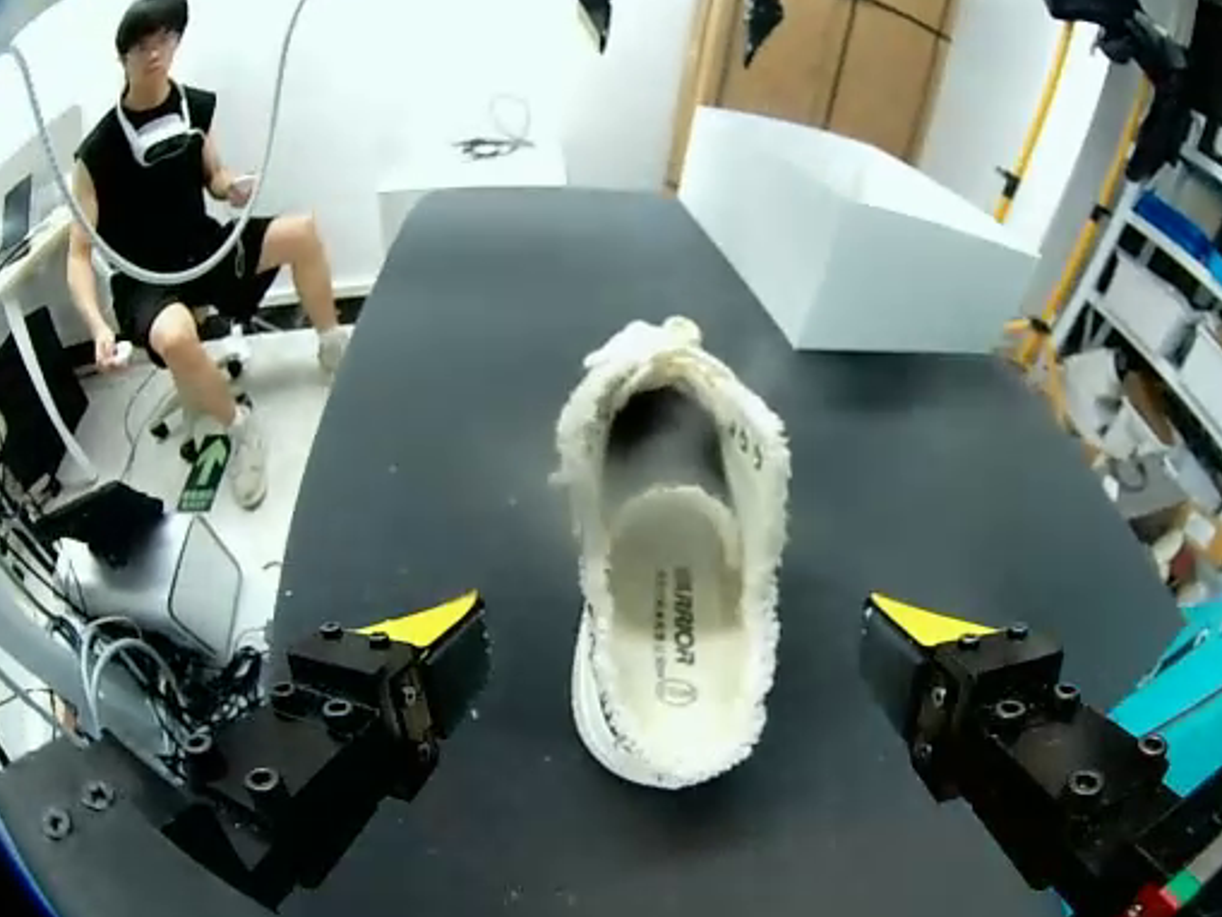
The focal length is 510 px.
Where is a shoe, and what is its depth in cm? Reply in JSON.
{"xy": [673, 553], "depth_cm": 21.2}
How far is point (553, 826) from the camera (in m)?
0.152
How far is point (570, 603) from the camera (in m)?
0.230
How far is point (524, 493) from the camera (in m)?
0.272
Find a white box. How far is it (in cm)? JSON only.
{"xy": [872, 219], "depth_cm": 35.1}
